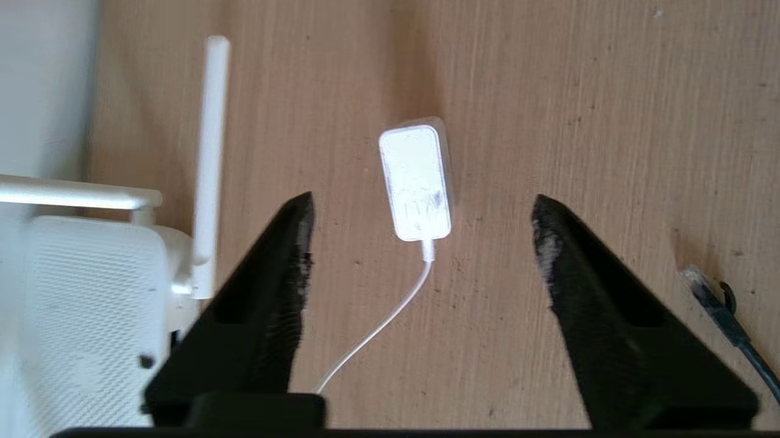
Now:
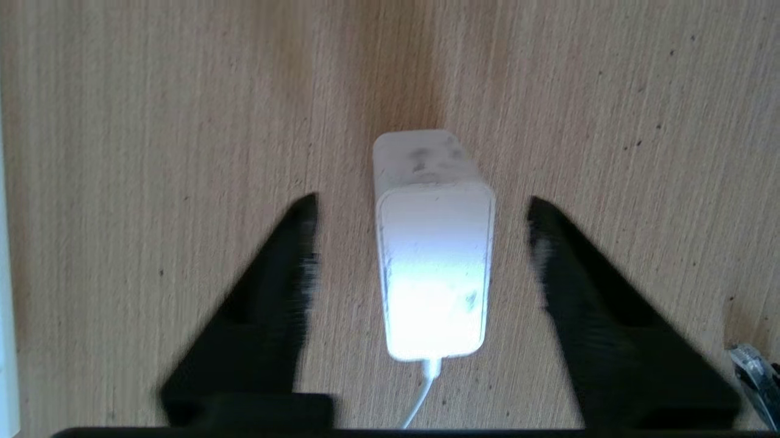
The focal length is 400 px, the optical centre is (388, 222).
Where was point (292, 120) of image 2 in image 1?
[357, 126]
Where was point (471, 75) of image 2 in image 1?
[460, 89]
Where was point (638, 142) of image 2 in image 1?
[579, 119]
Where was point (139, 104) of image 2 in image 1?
[281, 125]
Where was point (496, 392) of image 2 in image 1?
[491, 303]
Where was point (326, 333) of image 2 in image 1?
[375, 256]
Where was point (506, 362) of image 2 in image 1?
[497, 280]
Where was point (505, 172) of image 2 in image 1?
[485, 146]
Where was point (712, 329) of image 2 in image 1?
[664, 255]
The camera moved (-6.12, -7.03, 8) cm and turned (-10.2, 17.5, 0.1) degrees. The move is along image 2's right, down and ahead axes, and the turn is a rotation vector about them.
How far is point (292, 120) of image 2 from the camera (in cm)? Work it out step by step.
In image 1: (357, 126)
Lens distortion: small
Without the rotation = (357, 126) rotated by (10.2, -17.5, -0.1) degrees = (220, 35)
Shift in y = 35 − 120 = -85 px
Pixels from centre = 35 − 222 = -187 px
Depth = (focal length × move down − pixels from centre × move ahead) ÷ shift = (400 × (-7.03) − (-187) × 8) ÷ (-85) = (-2812 − (-1496)) ÷ (-85) = -1316 ÷ (-85) = 15.5 cm
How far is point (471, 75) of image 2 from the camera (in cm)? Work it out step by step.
In image 1: (460, 89)
Lens distortion: small
Without the rotation = (460, 89) rotated by (10.2, -17.5, -0.1) degrees = (337, 5)
Shift in x = 337 − 471 = -134 px
Pixels from centre = 337 − 388 = -51 px
Depth = (focal length × move right − pixels from centre × move ahead) ÷ shift = (400 × (-6.12) − (-51) × 8) ÷ (-134) = (-2448 − (-408)) ÷ (-134) = -2040 ÷ (-134) = 15.2 cm
